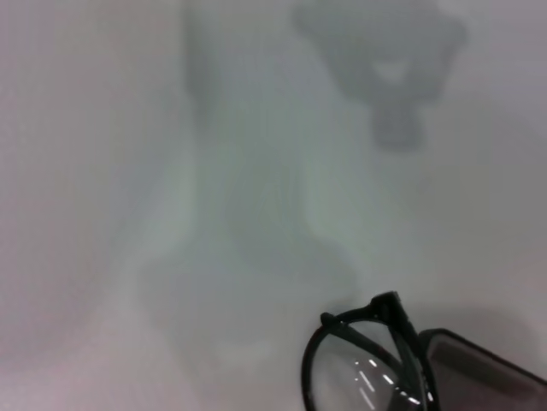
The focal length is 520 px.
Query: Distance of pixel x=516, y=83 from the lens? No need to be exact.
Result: 308mm from the camera.
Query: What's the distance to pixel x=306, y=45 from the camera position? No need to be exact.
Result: 276mm or so.
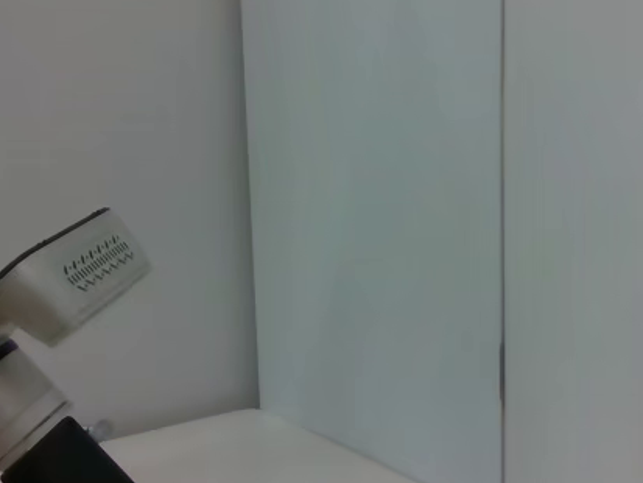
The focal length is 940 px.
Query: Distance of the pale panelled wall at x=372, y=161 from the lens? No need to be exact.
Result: 878mm from the camera.
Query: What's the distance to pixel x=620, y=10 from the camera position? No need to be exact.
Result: 630mm or so.
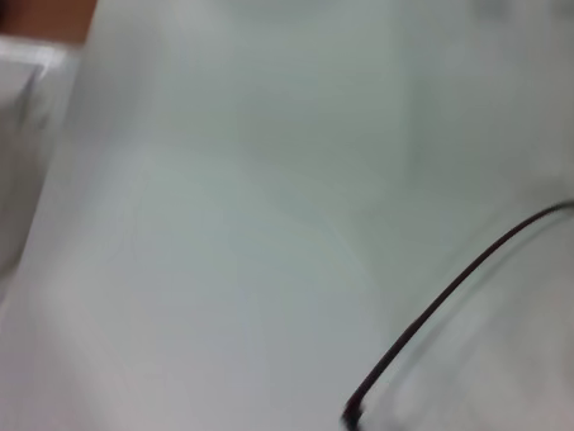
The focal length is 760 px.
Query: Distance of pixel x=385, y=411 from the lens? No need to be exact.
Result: 318mm from the camera.
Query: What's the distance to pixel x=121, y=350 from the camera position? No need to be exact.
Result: 323mm or so.
